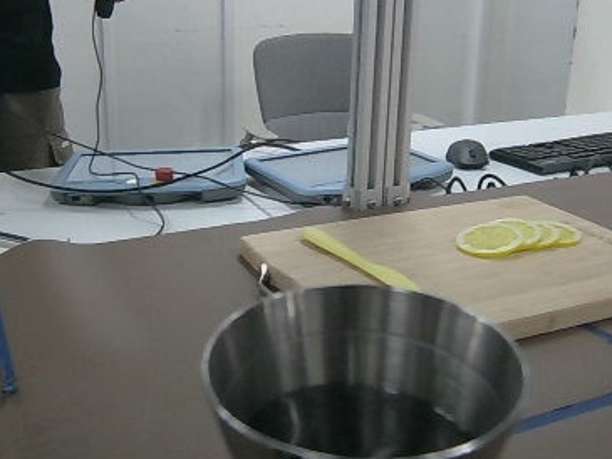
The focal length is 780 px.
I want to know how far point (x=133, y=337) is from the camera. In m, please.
0.559
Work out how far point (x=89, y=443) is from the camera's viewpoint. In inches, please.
17.5
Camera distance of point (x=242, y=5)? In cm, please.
269.9
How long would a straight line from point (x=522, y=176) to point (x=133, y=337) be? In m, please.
0.943
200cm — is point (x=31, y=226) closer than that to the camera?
yes
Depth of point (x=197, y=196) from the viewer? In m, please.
1.185
